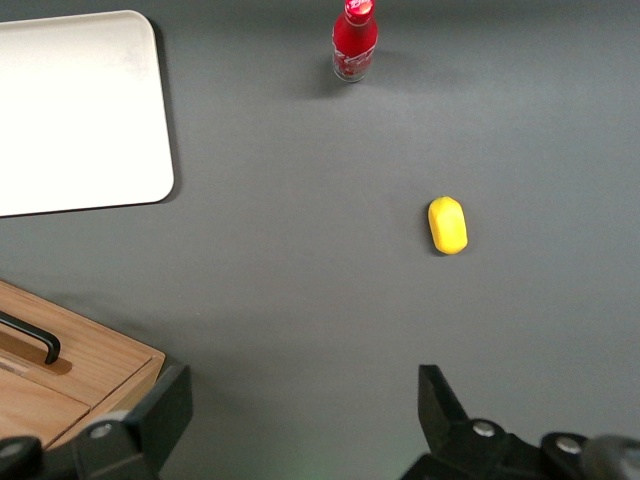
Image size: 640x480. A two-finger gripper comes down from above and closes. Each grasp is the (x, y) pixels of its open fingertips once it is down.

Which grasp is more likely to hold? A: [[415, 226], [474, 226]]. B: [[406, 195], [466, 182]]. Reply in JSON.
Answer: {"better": "A", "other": "misses"}

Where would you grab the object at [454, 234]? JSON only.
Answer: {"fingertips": [[418, 235], [469, 213]]}

